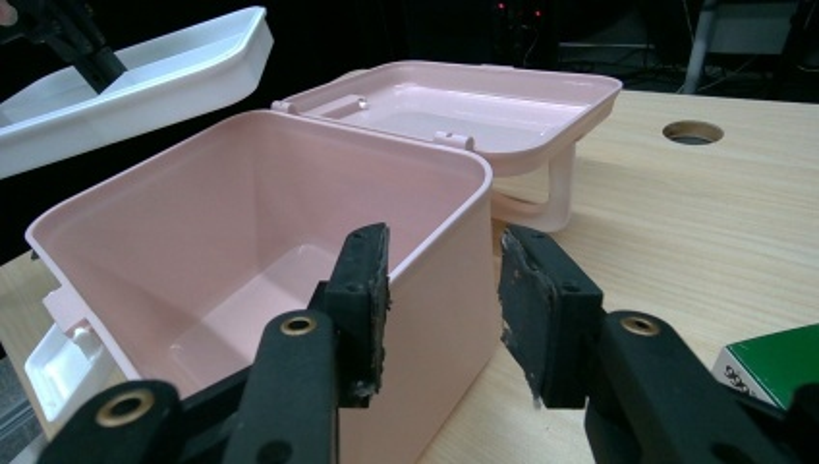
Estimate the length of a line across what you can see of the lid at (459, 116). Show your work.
Physical size ≈ 22.1 cm
Edges: (283, 100), (589, 129)
Apparent size = √((589 − 283)² + (129 − 100)²) = 307 px
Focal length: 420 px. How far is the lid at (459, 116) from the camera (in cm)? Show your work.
Distance from the camera = focal length × physical size / apparent size = 420 × 22.1 / 307 = 30.2 cm
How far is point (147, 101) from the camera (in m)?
0.245
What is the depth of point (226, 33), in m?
0.371
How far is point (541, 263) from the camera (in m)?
0.081
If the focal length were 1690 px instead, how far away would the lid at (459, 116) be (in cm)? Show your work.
Distance from the camera = focal length × physical size / apparent size = 1690 × 22.1 / 307 = 121.7 cm
